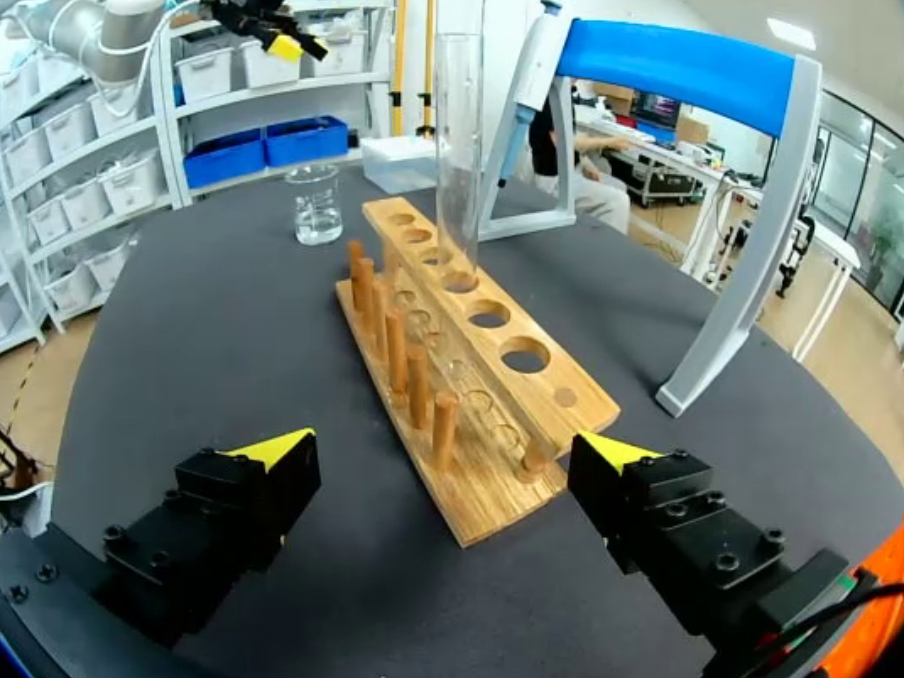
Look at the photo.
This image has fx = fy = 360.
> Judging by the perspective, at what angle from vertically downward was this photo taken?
roughly 47 deg
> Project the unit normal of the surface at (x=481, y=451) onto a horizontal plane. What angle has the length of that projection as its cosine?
roughly 88 deg
